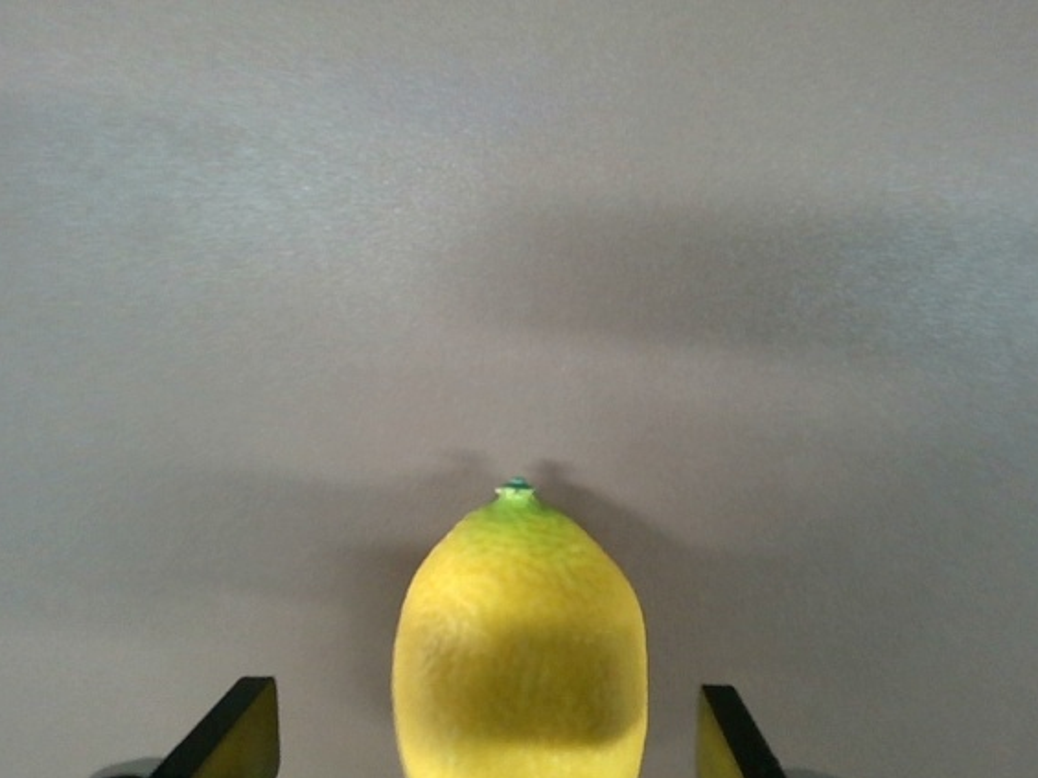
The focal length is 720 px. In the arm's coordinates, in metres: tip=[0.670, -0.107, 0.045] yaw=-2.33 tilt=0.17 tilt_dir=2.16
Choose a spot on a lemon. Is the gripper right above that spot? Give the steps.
Lemon: pixel (521, 639)
Going straight down, the gripper lands at: (489, 718)
Offset right in the picture ≈ 0.008 m
Offset up in the picture ≈ 0.025 m
Picture right, in the arm's axes = (cos(yaw), sin(yaw)) = (cos(-2.33), sin(-2.33)) = (-0.688, -0.725)
Picture up, in the arm's axes = (-sin(yaw), cos(yaw)) = (0.725, -0.688)
Move = offset right × picture right + offset up × picture up = 0.008 × (-0.688, -0.725) + 0.025 × (0.725, -0.688) = (0.013, -0.023) m
Target = tip + move = (0.670, -0.107) + (0.013, -0.023) = (0.683, -0.130) m
Distance to move = √(0.013² + (-0.023)²) = 0.026 m
Lined up (within 0.02 m)? 0.026 ≥ 0.02, so no
